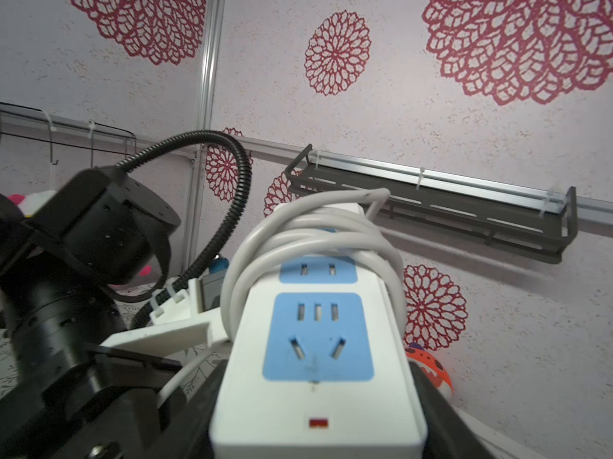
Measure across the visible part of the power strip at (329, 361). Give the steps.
True size ≈ 5.2 cm
Edges: (228, 361), (406, 361)
Size in the image = 406 - 228 = 178 px
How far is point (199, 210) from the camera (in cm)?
88.8
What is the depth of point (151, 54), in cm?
69.1
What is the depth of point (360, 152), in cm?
60.0
